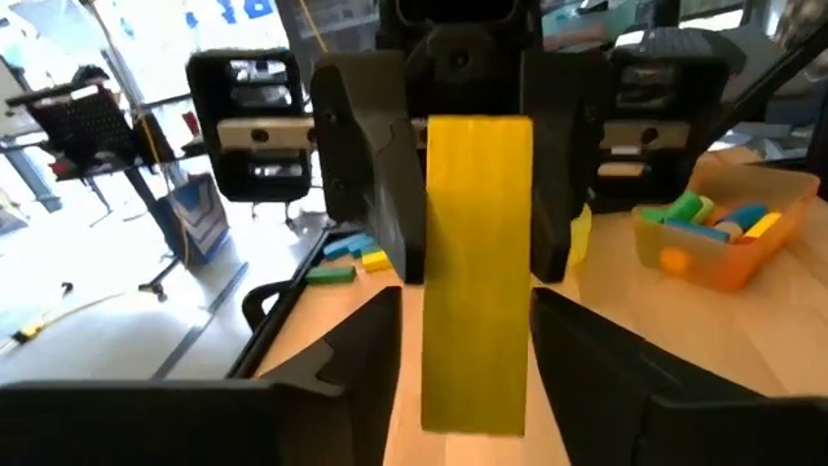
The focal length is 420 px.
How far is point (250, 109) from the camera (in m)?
0.157
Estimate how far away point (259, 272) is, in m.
2.523
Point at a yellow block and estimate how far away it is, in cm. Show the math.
Location: (479, 172)
Opposite edges: (473, 432), (481, 116)
Apparent span = sqrt((481 - 473)**2 + (432 - 116)**2) = 316 px
Real span ~ 7.1 cm
Depth = focal length * real span / apparent span = 420 * 7.1 / 316 = 9.4 cm
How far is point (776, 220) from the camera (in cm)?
43.3
